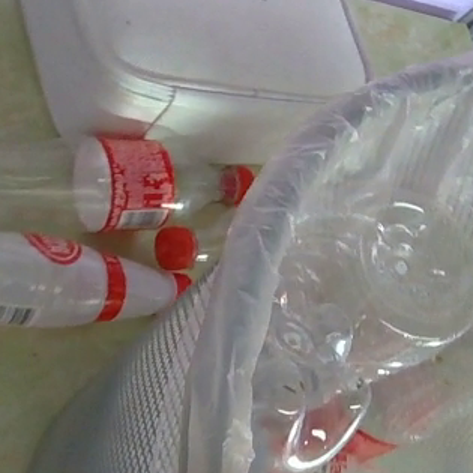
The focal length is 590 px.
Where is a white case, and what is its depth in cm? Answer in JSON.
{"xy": [209, 41], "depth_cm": 40.1}
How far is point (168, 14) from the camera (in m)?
0.39
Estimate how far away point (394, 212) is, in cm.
18.8
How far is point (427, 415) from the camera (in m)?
0.23
